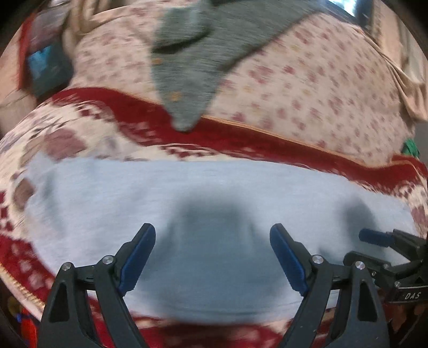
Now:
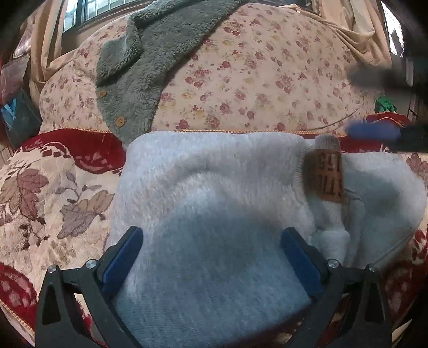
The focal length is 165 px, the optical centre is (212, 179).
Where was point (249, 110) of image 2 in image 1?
[301, 121]
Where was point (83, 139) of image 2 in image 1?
[128, 104]
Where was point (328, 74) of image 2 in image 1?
[373, 106]
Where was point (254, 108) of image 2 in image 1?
[305, 121]
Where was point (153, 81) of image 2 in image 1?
[220, 66]
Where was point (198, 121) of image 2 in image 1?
[253, 118]
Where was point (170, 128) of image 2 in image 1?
[226, 117]
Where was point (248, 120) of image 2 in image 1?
[297, 130]
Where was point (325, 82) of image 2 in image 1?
[368, 113]
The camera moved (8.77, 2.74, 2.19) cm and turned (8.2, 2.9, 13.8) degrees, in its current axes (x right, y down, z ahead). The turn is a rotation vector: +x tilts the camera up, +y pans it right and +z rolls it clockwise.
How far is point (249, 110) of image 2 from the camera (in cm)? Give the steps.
In image 1: (301, 121)
Lens distortion: too large to triangulate
Estimated depth ≈ 39.5 cm
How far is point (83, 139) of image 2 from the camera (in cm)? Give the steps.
In image 1: (128, 104)
Lens distortion: too large to triangulate
Estimated depth ≈ 34.4 cm
